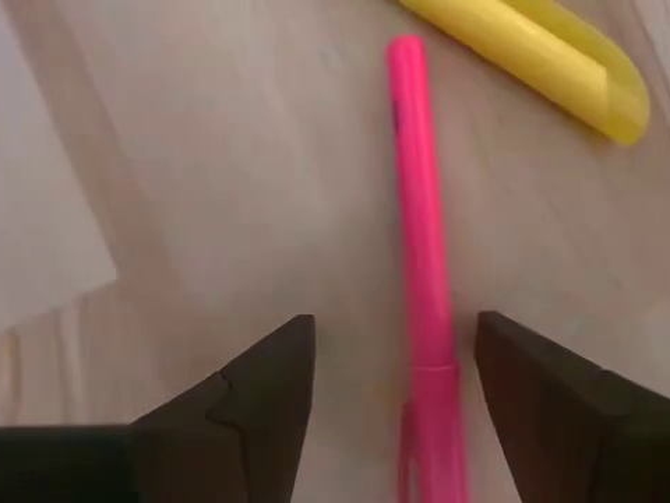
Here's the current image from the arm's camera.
(1) Scanning this photo from top to bottom, which of the yellow marker at pixel <524, 34> or the pink marker at pixel <432, 442> do you reach last?
[a] the yellow marker
[b] the pink marker
Solution: b
(2) In a NumPy image array indexed as img[row, col] with row 0 at the top, is the row index of the pink marker at pixel <432, 442> smaller than that of the yellow marker at pixel <524, 34>?
[a] no
[b] yes
Solution: a
